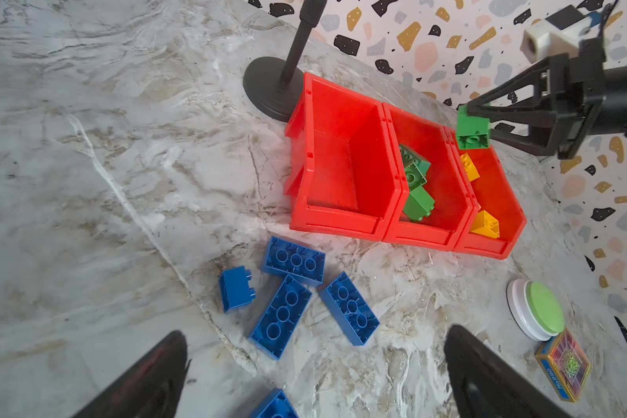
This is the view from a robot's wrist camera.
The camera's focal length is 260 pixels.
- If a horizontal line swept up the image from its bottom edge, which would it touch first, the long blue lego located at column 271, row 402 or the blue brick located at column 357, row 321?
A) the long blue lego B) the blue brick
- A
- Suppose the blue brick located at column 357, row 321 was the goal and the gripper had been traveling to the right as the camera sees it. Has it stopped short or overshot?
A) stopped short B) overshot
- A
